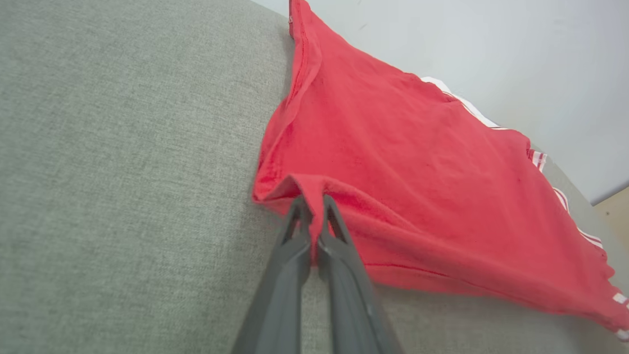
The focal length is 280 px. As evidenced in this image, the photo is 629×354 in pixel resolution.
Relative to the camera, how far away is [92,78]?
15.0 centimetres

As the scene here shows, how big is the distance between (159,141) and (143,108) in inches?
1.02

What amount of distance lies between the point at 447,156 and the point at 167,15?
28.1 cm

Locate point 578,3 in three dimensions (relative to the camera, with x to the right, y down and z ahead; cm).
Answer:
(56.3, -37.2, 58.4)

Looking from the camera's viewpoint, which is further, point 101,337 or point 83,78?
point 83,78

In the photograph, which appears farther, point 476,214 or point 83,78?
point 476,214

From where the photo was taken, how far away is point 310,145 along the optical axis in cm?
20.2

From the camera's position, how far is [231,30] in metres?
0.25

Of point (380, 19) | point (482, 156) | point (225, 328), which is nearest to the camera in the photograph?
point (225, 328)

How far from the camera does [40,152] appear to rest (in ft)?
0.38

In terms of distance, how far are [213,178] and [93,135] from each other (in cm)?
6.2

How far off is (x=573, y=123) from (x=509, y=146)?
688 millimetres

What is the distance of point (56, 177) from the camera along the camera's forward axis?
0.11 metres

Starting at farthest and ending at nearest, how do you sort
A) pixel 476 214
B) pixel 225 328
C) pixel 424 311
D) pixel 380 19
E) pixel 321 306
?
pixel 380 19 → pixel 476 214 → pixel 424 311 → pixel 321 306 → pixel 225 328

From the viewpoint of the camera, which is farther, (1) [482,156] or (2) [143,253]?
(1) [482,156]

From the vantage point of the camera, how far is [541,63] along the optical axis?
0.67 m

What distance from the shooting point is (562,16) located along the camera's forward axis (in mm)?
600

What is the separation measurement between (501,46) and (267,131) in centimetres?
69.5

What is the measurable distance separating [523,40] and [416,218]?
2.227ft

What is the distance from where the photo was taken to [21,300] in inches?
3.35

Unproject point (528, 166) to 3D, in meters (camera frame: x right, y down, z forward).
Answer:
(0.257, -0.012, 0.331)

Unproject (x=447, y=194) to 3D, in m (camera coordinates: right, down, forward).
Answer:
(0.115, 0.015, 0.238)

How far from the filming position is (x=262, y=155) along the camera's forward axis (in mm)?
167
